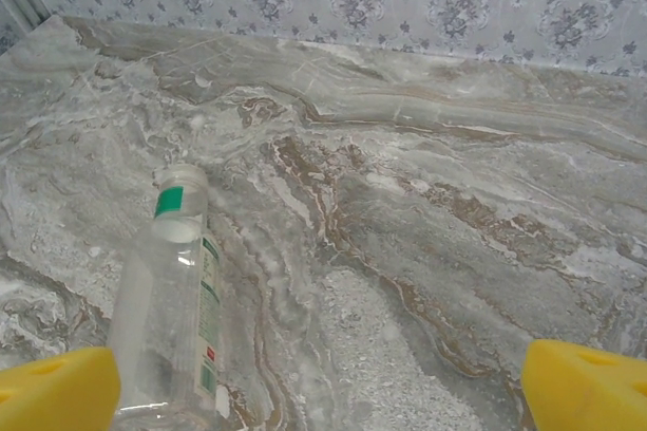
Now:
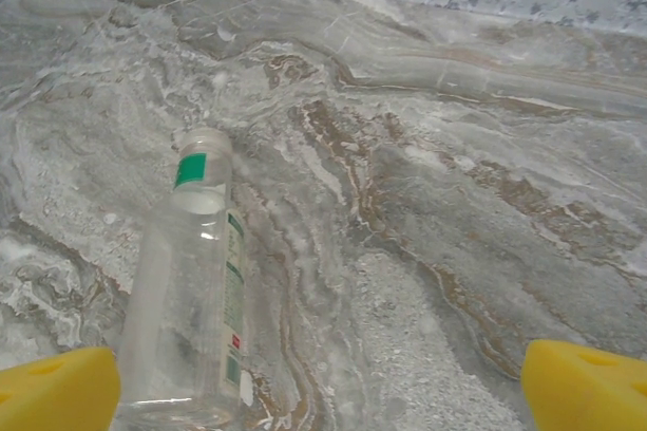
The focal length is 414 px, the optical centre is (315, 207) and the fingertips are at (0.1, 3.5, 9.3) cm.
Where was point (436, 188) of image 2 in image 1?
[395, 209]
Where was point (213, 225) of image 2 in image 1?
[190, 252]
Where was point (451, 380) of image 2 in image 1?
[413, 382]
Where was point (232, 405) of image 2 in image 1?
[209, 415]
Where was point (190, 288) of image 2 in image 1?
[170, 312]
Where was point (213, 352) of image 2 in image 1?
[192, 370]
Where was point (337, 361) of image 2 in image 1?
[307, 371]
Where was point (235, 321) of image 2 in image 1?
[210, 335]
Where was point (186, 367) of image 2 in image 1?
[166, 386]
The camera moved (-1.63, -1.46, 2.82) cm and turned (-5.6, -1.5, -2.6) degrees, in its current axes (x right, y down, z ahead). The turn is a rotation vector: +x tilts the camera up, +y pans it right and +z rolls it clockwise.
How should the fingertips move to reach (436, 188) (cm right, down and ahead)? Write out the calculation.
Match in image 1: (395, 209)
Lens distortion: small
With the camera's turn undone = (395, 209) rotated by (5.6, 1.5, 2.6) degrees = (407, 172)
Parallax in x = 407 - 436 = -29 px
Pixels from centre = 407 - 315 = 92 px
Depth = (focal length * move right - pixels from centre * move ahead) / parallax = (414 * (-1.63) - 92 * 2.82) / (-29) = (-674.82 - 259.44) / (-29) = -934.26 / (-29) = 32.2 cm
Right of the camera = (x - centre x) * depth / focal length = (436 - 315) * 32.2 / 414 = 9.4 cm
Down from the camera = (y - centre y) * depth / focal length = (188 - 207) * 32.2 / 414 = -1.5 cm
Offset = (right, down, depth) - fingertips = (9.4, -1.5, 32.2) - (0.1, 3.5, 9.3) = (9.3, -5.0, 22.9) cm
Is that point where the fingertips would close? no
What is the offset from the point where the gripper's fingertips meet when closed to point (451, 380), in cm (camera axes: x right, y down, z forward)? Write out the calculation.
Match in image 1: (413, 382)
Lens distortion: small
With the camera's turn undone = (413, 382) rotated by (5.6, 1.5, 2.6) degrees = (414, 341)
Parallax in y = 341 - 380 = -39 px
Pixels from centre = 341 - 207 = 134 px
Depth = (focal length * move down - pixels from centre * move ahead) / parallax = (414 * (-1.46) - 134 * 2.82) / (-39) = (-604.44 - 377.88) / (-39) = -982.32 / (-39) = 25.2 cm
Right of the camera ≈ 8.3 cm
Down from the camera ≈ 10.7 cm
Offset = (right, down, depth) - fingertips = (8.3, 10.7, 25.2) - (0.1, 3.5, 9.3) = (8.2, 7.2, 15.9) cm
Is that point where the fingertips would close? no
